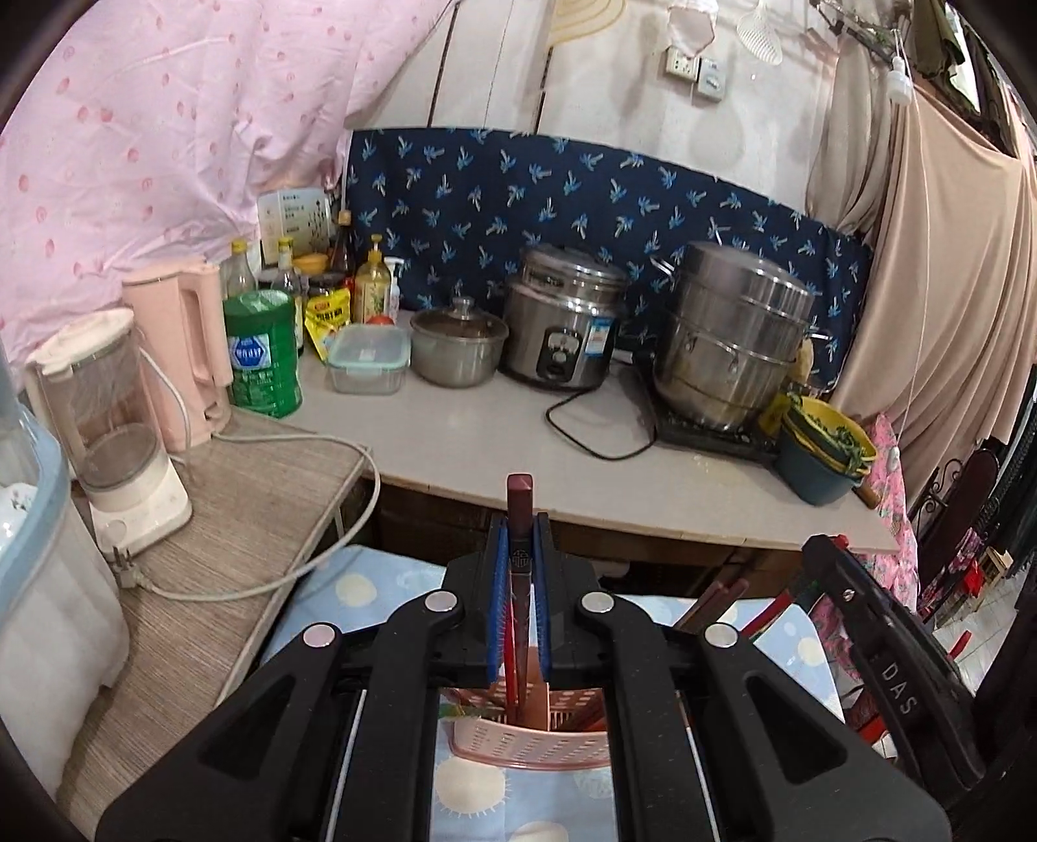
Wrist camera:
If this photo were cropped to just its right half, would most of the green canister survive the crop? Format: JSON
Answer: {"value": "no"}
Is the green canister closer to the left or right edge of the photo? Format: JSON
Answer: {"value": "left"}
